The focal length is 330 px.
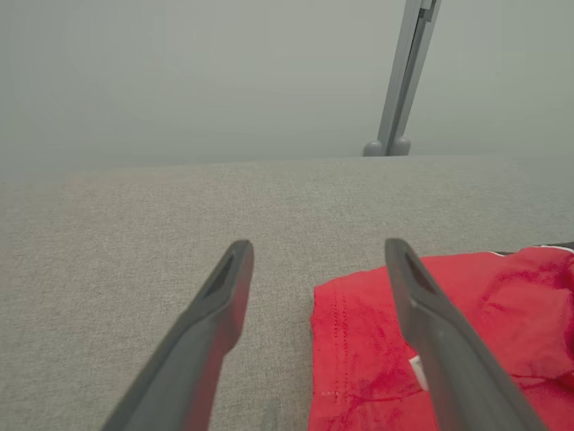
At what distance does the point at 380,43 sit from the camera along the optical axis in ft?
1.93

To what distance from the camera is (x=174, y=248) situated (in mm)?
277

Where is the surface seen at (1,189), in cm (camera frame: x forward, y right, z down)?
(36.9, -29.1, -2.7)

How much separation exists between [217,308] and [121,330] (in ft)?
0.57

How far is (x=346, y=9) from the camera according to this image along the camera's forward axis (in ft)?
1.80

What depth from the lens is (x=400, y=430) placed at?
0.487 ft

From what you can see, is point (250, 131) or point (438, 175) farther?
point (250, 131)

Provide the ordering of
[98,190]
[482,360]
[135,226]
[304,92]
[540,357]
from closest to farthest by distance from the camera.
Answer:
[482,360] → [540,357] → [135,226] → [98,190] → [304,92]

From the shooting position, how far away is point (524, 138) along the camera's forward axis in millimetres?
759

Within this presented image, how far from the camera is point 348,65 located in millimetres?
608

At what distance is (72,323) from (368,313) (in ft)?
0.62

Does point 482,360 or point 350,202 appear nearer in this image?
point 482,360

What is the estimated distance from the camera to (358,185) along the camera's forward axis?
0.35 metres

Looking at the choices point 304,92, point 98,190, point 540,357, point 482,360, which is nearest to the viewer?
point 482,360

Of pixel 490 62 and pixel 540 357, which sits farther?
pixel 490 62

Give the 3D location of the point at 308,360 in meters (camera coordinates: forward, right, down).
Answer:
(0.199, 0.013, 0.088)

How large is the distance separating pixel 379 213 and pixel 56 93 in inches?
22.67

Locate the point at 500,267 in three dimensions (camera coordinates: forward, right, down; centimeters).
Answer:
(20.9, 14.5, 3.5)

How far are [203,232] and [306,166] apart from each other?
0.523ft

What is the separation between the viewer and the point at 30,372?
20.1cm

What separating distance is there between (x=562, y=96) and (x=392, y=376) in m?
0.86

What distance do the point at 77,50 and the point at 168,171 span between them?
0.32 m

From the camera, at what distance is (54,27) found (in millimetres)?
527
